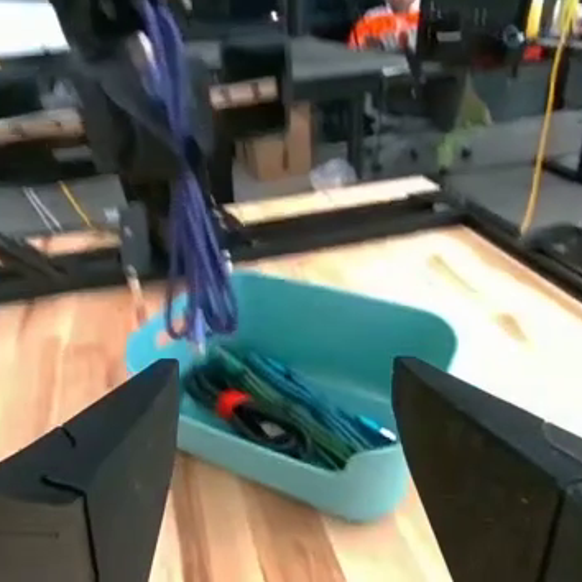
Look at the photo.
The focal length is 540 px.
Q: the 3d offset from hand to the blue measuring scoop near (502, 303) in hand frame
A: I don't see any blue measuring scoop in this image.
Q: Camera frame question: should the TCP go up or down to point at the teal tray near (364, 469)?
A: Shift down.
